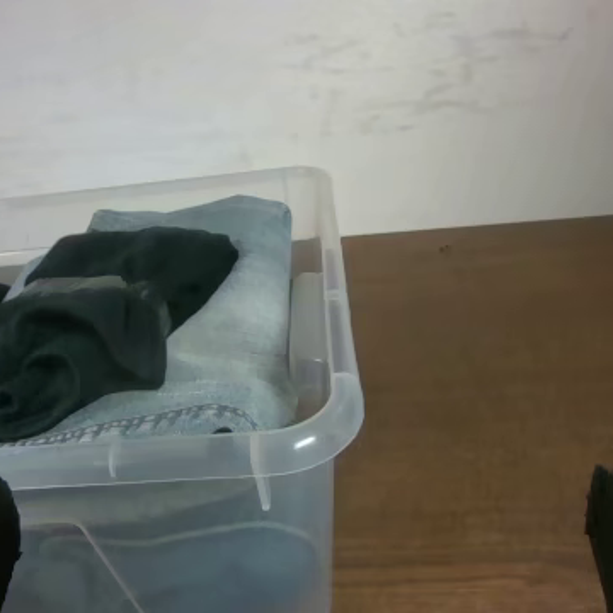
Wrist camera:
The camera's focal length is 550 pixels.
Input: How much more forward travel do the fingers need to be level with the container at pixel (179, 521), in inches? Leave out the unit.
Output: 2.9
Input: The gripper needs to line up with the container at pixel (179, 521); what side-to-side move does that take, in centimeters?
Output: left: 3.6
